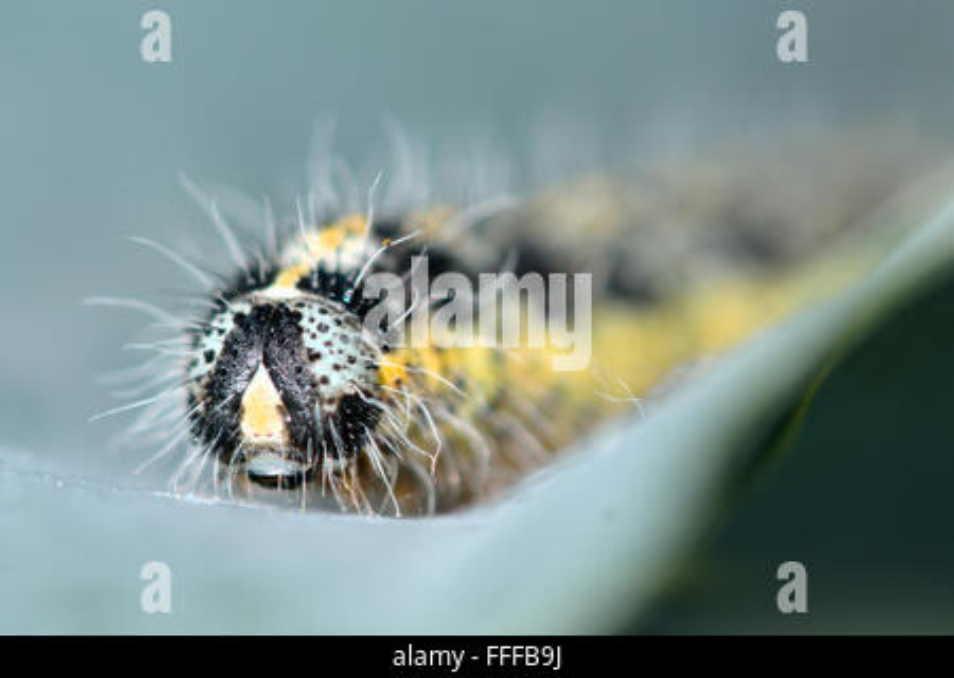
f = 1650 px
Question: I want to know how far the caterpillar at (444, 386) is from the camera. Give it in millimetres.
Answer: The caterpillar at (444, 386) sits about 27 mm away.

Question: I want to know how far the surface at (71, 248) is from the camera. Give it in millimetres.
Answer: The surface at (71, 248) sits about 32 mm away.

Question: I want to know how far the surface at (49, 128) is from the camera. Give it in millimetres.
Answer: The surface at (49, 128) sits about 33 mm away.

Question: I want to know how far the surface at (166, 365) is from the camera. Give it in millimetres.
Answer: The surface at (166, 365) sits about 29 mm away.

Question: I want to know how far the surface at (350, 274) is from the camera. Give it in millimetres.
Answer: The surface at (350, 274) sits about 26 mm away.

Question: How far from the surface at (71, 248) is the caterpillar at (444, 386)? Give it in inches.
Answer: About 0.4 in.

